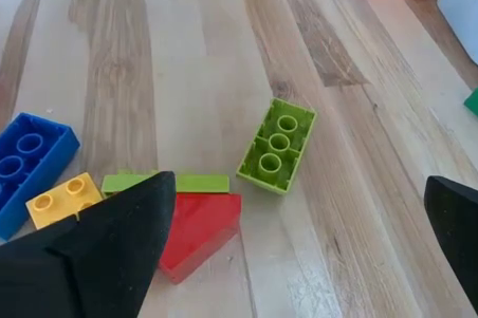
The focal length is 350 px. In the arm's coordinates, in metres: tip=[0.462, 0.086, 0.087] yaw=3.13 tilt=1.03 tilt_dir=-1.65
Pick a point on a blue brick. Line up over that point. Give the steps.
Blue brick: at (17, 169)
Going straight down, the gripper lands at: (270, 274)
Offset right in the picture: about -0.143 m
Offset up in the picture: about 0.046 m
Picture right, in the arm's axes = (cos(yaw), sin(yaw)) = (cos(3.13), sin(3.13)) = (-1.000, 0.012)
Picture up, in the arm's axes = (-sin(yaw), cos(yaw)) = (-0.012, -1.000)
Move = offset right * picture right + offset up * picture up = -0.143 * (-1.000, 0.012) + 0.046 * (-0.012, -1.000) = (0.142, -0.048) m
Target = tip + move = (0.462, 0.086) + (0.142, -0.048) = (0.604, 0.038) m
Distance to move = sqrt(0.142^2 + (-0.048)^2) = 0.150 m
Lined up to begin with (within 0.02 m)? 0.150 >= 0.02, so no
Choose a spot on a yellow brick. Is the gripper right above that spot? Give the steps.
Yellow brick: at (73, 195)
Going straight down, the gripper lands at: (270, 274)
Offset right in the picture: about -0.104 m
Offset up in the picture: about 0.029 m
Picture right, in the arm's axes = (cos(yaw), sin(yaw)) = (cos(3.13), sin(3.13)) = (-1.000, 0.012)
Picture up, in the arm's axes = (-sin(yaw), cos(yaw)) = (-0.012, -1.000)
Move = offset right * picture right + offset up * picture up = -0.104 * (-1.000, 0.012) + 0.029 * (-0.012, -1.000) = (0.104, -0.030) m
Target = tip + move = (0.462, 0.086) + (0.104, -0.030) = (0.566, 0.056) m
Distance to move = sqrt(0.104^2 + (-0.030)^2) = 0.108 m
Lined up (within 0.02 m)? 0.108 >= 0.02, so no
